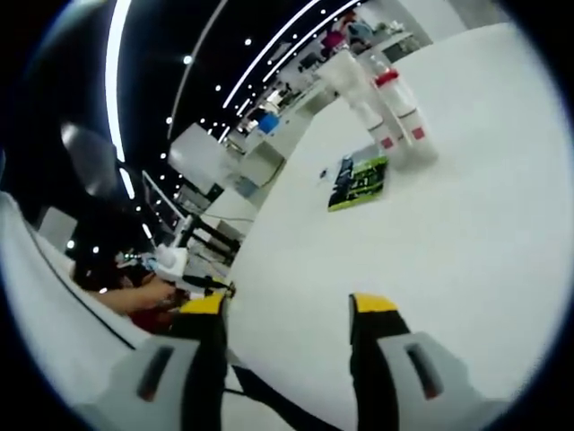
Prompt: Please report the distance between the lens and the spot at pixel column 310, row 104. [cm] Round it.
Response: 268

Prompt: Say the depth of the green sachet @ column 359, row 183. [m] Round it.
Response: 0.31

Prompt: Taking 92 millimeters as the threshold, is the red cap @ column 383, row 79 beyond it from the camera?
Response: yes

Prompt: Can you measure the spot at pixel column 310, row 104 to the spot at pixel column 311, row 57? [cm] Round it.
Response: 267

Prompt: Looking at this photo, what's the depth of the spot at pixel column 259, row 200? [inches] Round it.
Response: 137

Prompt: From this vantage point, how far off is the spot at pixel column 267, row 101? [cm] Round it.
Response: 469

